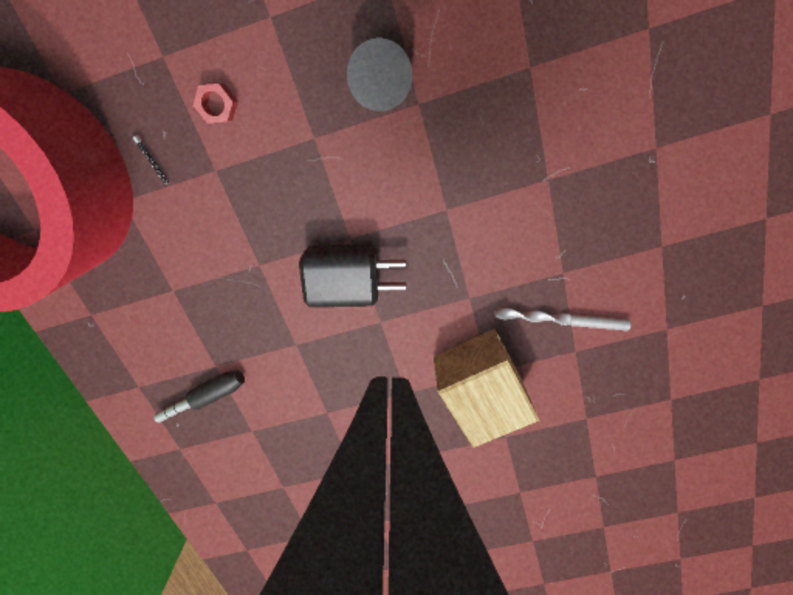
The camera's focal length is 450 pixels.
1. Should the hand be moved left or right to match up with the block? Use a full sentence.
To reach the block, the hand has to go right.
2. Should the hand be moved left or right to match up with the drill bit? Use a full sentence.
To reach the drill bit, the hand has to go right.
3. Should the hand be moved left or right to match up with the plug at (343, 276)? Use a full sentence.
To reach the plug at (343, 276), the hand has to go left.
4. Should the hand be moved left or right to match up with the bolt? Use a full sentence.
To reach the bolt, the hand has to go left.
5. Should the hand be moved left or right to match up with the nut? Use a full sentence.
To reach the nut, the hand has to go left.
